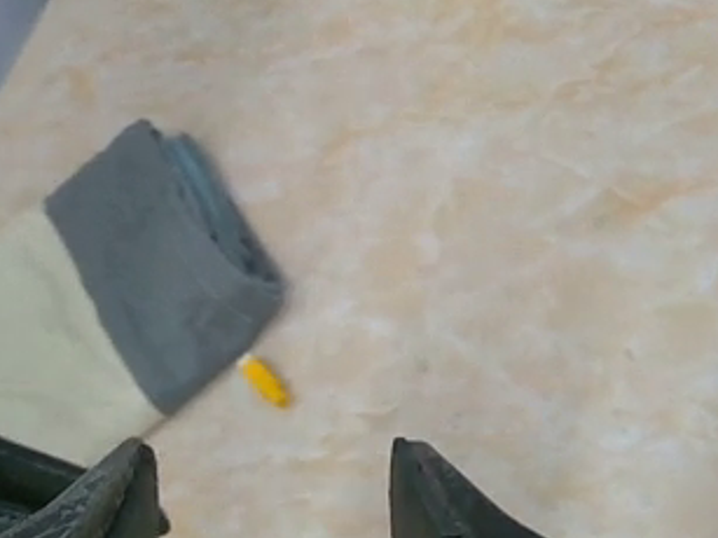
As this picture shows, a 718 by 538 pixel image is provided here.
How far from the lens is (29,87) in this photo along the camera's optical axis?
792mm

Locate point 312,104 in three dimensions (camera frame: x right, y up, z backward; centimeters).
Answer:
(-3.3, 11.3, -64.2)

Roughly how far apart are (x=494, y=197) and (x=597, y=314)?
0.10 metres

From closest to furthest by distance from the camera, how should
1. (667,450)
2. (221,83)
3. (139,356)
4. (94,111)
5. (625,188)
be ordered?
(667,450), (625,188), (139,356), (221,83), (94,111)

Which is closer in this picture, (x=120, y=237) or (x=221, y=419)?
(x=221, y=419)

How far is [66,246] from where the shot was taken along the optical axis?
1.992 ft

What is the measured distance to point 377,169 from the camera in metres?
0.58

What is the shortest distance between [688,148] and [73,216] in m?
0.39

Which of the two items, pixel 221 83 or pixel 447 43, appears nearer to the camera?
pixel 447 43

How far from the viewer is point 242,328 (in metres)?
0.54

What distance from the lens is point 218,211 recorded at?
1.953ft

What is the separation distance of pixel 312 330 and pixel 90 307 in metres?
0.15

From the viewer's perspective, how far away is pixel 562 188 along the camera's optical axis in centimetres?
52.6

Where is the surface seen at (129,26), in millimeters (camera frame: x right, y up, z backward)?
(-194, 203, -777)

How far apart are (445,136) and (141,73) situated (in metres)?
0.29

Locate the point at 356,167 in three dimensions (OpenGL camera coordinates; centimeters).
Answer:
(-0.2, 6.4, -59.3)

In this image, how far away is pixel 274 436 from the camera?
0.51m

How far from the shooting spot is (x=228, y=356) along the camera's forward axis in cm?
53.9

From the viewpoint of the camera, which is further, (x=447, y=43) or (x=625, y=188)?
(x=447, y=43)

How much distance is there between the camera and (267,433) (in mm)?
512

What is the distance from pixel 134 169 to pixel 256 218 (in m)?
0.09

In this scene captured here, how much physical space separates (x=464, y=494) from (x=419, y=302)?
0.41 m

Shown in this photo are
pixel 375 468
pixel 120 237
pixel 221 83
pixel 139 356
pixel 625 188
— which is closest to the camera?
pixel 375 468
